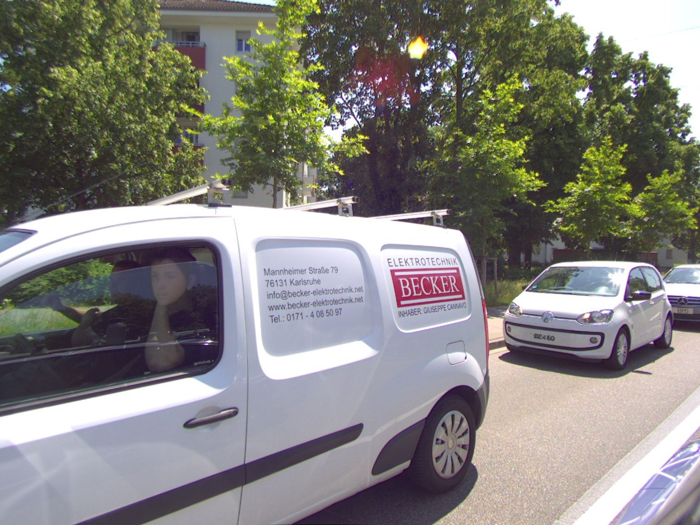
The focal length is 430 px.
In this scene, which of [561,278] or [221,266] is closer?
[221,266]

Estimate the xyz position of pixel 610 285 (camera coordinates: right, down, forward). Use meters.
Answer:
(4.31, 0.37, 7.54)

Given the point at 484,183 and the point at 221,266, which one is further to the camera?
the point at 484,183

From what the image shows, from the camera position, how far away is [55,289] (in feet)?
8.53

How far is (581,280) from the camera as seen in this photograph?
8175 mm

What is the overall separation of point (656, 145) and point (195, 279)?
1483 inches

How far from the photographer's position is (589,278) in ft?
29.7

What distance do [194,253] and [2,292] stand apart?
824mm

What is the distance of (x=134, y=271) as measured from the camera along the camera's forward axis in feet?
5.37

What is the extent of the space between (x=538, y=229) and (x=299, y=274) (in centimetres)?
2643

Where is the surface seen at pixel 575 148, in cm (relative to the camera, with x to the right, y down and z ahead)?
(1231, -604, 2471)

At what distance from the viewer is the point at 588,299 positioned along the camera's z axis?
6.49m

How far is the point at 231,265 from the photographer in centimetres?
192

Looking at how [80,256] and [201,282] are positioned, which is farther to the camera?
[201,282]

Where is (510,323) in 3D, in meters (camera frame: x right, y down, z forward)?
(2.50, 0.93, 7.02)

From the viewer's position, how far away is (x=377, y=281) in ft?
8.30

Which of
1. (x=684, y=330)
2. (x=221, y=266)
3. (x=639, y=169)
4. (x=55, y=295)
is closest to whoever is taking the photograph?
(x=221, y=266)

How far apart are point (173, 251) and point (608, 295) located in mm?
6413

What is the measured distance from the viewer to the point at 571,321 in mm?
6317

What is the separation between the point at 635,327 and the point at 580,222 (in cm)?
1359

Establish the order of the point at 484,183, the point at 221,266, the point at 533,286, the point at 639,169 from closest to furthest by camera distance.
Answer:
the point at 221,266 < the point at 533,286 < the point at 484,183 < the point at 639,169

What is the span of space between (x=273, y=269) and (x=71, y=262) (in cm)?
86

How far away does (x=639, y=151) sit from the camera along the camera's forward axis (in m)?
32.7
